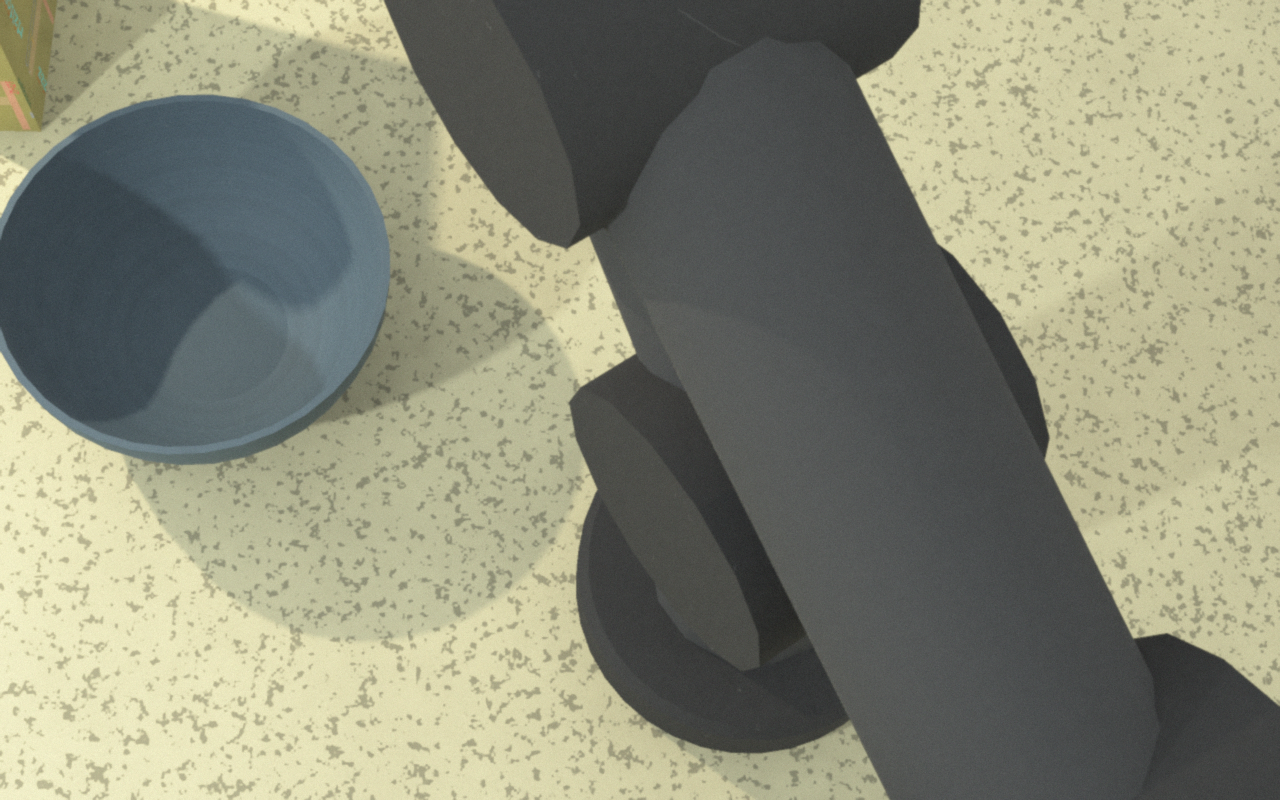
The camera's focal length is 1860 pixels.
- I want to know how far the surface at (x=262, y=184) is from the camera.
(A) 327.2 cm (B) 203.7 cm (C) 78.9 cm (D) 126.8 cm
- (C)
- Range to the bowl at (x=191, y=278)?
(A) 52.1 cm (B) 79.6 cm
- (B)
- does the surface at (x=800, y=643) sit further than 99 cm away from the lens
(A) No (B) Yes
- (A)
- How far is the surface at (x=221, y=733) from me, looking through this camera?
(A) 73.0 cm (B) 40.3 cm (C) 12.3 cm (D) 22.3 cm
- (A)
- is the surface at (x=830, y=716) closer than 200 cm to the camera
(A) Yes (B) No
- (A)
- what depth is the surface at (x=177, y=137) at
(A) 77.3 cm (B) 35.4 cm
- (A)
